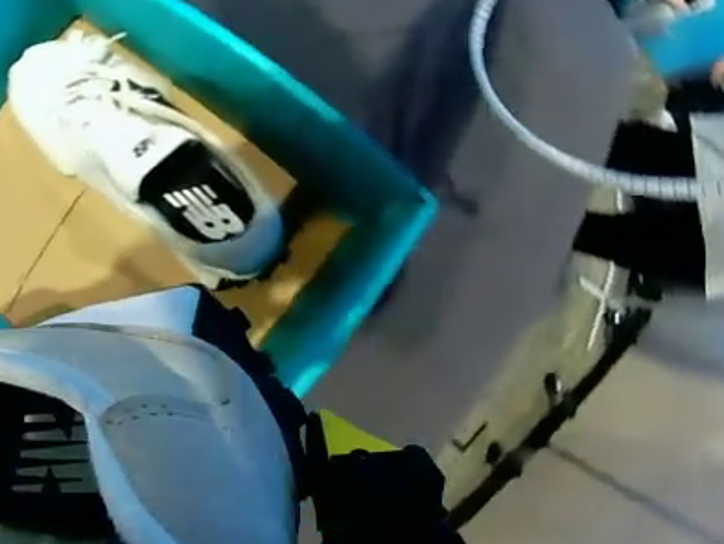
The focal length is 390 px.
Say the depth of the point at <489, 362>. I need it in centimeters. 41.1 cm
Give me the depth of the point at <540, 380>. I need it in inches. 57.6 in
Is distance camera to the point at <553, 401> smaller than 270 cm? yes
